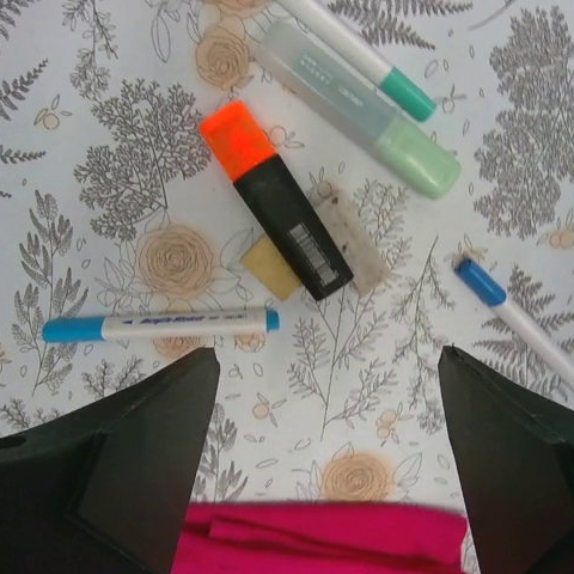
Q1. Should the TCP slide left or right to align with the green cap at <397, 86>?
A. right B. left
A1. A. right

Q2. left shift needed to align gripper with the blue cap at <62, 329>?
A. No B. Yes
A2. B. Yes

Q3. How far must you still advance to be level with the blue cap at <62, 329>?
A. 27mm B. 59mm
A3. B. 59mm

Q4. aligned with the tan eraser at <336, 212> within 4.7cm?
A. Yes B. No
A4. A. Yes

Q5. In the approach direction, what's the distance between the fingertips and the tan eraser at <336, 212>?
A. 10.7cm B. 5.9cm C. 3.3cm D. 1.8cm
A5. A. 10.7cm

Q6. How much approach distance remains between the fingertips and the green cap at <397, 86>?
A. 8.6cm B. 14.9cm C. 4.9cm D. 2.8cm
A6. B. 14.9cm

